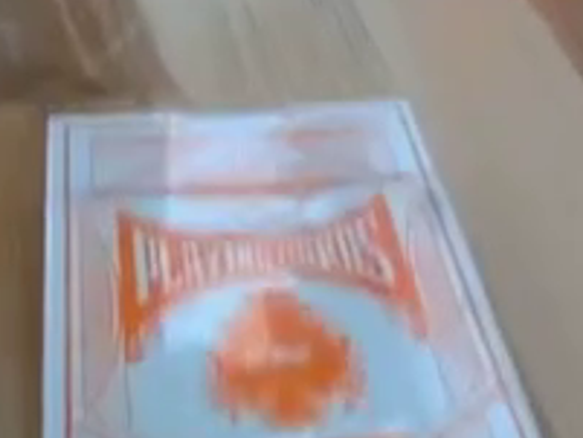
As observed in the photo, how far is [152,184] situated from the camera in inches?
6.10

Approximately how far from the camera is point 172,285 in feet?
0.455

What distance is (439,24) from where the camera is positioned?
0.233 meters

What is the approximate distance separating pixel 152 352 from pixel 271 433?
0.069ft

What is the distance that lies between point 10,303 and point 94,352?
0.036 m

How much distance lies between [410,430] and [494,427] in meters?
0.011

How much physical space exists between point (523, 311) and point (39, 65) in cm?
11.6

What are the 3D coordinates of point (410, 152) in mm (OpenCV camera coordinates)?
(20, -11, 165)

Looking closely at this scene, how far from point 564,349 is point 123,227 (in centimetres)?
7.7

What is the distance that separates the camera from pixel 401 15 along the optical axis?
23.5cm

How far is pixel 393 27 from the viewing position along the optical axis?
231 mm

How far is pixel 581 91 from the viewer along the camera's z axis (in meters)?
0.217

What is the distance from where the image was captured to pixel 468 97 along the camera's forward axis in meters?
0.213

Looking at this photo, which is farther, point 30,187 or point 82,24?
point 82,24

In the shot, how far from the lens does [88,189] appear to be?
0.503ft

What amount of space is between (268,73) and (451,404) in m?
0.106

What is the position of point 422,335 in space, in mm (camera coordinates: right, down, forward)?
(18, 17, 135)

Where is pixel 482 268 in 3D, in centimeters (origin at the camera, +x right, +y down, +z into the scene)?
(3.5, 0.9, 17.5)

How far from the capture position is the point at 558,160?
0.653ft
